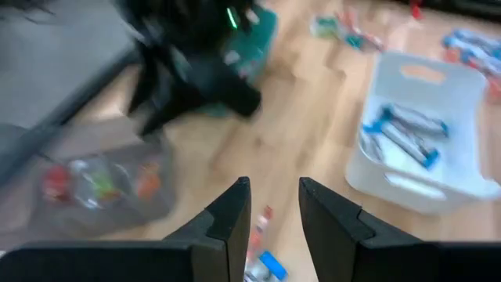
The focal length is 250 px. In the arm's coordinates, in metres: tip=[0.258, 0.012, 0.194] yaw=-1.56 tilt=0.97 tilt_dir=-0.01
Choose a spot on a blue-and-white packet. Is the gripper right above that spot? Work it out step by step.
Blue-and-white packet: at (266, 262)
Going straight down, the gripper lands at: (257, 267)
Error right in the picture ~ 0.010 m
Error up in the picture ~ 0.005 m
Picture right, in the arm's axes = (cos(yaw), sin(yaw)) = (cos(-1.56), sin(-1.56)) = (0.011, -1.000)
Picture up, in the arm's axes = (-sin(yaw), cos(yaw)) = (1.000, 0.011)
Move = error right * picture right + error up * picture up = 0.010 * (0.011, -1.000) + 0.005 * (1.000, 0.011) = (0.005, -0.010) m
New position = tip + move = (0.258, 0.012) + (0.005, -0.010) = (0.263, 0.002) m
Length of the move = sqrt(0.005**2 + (-0.010)**2) = 0.011 m
Lined up (within 0.02 m)? 0.011 < 0.02, so yes
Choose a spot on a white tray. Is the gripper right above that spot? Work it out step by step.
White tray: at (438, 188)
Going straight down, the gripper lands at: (257, 267)
Error right in the picture ~ 0.176 m
Error up in the picture ~ 0.059 m
Picture right, in the arm's axes = (cos(yaw), sin(yaw)) = (cos(-1.56), sin(-1.56)) = (0.011, -1.000)
Picture up, in the arm's axes = (-sin(yaw), cos(yaw)) = (1.000, 0.011)
Move = error right * picture right + error up * picture up = 0.176 * (0.011, -1.000) + 0.059 * (1.000, 0.011) = (0.061, -0.175) m
New position = tip + move = (0.258, 0.012) + (0.061, -0.175) = (0.319, -0.163) m
Length of the move = sqrt(0.061**2 + (-0.175)**2) = 0.185 m
Lined up (within 0.02 m)? 0.185 >= 0.02, so no
